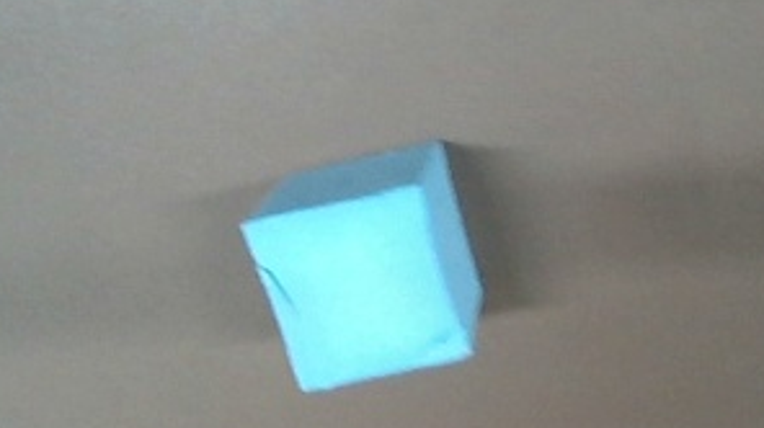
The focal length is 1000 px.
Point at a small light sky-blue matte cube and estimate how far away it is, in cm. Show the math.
Position in the image: (360, 253)
Edges: (338, 164), (390, 374)
Size in pixels = sqrt((390 - 338)^2 + (374 - 164)^2) = 216 px
Physical size: about 7.5 cm
Distance from the camera = focal length * physical size / size in pixels = 1000 * 7.5 / 216 = 34.7 cm
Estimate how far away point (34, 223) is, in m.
0.38
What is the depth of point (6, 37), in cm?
35.3
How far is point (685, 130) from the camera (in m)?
0.35
